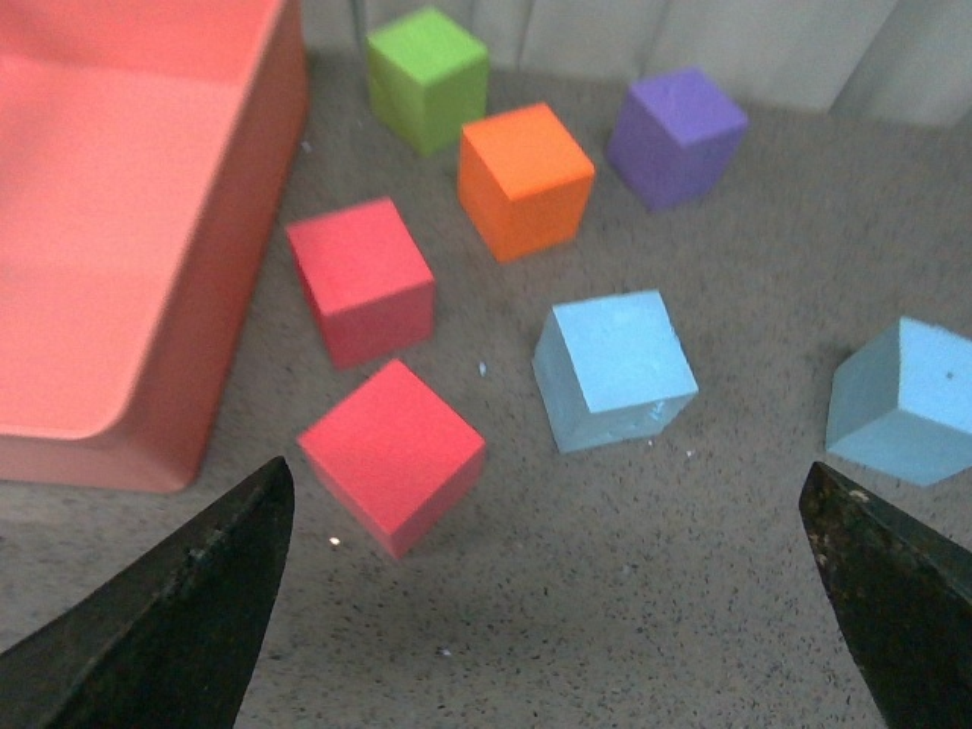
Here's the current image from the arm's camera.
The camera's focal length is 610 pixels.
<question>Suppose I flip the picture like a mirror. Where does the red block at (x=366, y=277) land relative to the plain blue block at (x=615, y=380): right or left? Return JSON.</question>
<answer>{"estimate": "right"}</answer>
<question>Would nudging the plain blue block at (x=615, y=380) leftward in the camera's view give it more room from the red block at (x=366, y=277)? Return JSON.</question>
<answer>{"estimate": "no"}</answer>
